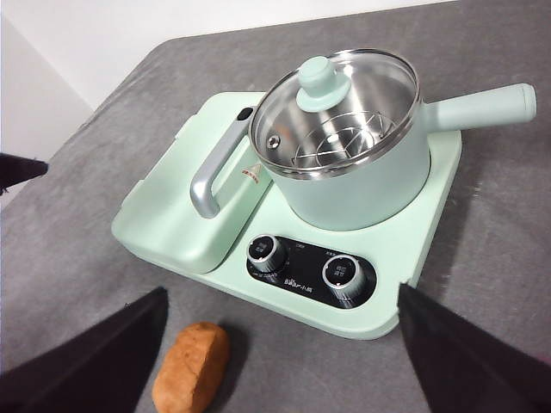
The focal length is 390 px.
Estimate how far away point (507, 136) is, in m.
0.437
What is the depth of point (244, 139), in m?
0.442
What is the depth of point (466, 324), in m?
0.095
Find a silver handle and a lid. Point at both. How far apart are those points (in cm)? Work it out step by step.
Silver handle: pixel (205, 204), depth ≈ 39.6 cm
Lid: pixel (339, 111), depth ≈ 34.4 cm
Offset in the image plane ≈ 15.3 cm
Depth offset = 39.6 − 34.4 = 5.2 cm
Total distance = √(offset in the image plane² + depth offset²) = √(15.3² + 5.2²) = 16.2 cm
